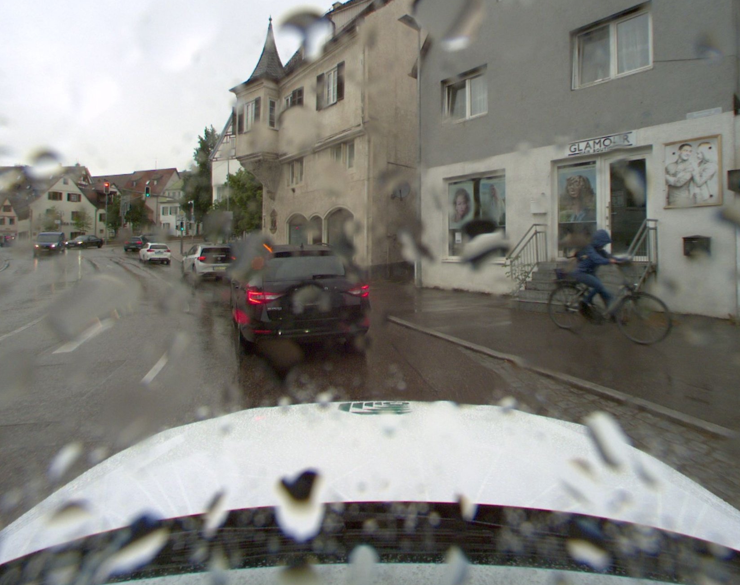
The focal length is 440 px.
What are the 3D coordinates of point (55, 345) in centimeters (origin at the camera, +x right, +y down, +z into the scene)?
(-488, 79, 688)

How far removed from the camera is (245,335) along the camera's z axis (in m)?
5.19

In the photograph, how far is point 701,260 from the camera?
8.10 meters

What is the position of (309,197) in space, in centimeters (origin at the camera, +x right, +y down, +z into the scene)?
(-269, -418, 1900)

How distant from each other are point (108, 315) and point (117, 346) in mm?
3428

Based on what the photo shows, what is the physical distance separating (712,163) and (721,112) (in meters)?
0.89

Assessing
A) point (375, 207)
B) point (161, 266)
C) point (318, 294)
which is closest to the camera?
point (318, 294)

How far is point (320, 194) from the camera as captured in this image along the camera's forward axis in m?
18.2

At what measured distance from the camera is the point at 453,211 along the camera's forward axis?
41.6 feet

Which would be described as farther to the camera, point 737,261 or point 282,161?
point 282,161

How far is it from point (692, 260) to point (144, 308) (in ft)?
38.1

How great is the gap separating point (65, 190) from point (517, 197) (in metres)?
77.7

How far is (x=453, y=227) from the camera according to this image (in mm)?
12730

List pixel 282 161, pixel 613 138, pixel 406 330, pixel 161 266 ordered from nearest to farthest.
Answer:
pixel 406 330 < pixel 613 138 < pixel 282 161 < pixel 161 266

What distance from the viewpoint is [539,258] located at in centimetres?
1044

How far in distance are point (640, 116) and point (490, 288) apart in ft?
16.9

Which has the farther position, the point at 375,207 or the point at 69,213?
the point at 69,213

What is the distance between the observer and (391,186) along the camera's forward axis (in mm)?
15953

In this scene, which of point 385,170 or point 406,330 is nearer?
point 406,330

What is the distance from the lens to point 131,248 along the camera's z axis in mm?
41729

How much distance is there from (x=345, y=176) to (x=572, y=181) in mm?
9059

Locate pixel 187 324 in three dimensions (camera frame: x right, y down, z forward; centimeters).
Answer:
(-344, 58, 829)

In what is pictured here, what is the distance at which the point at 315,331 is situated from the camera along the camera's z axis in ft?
17.4
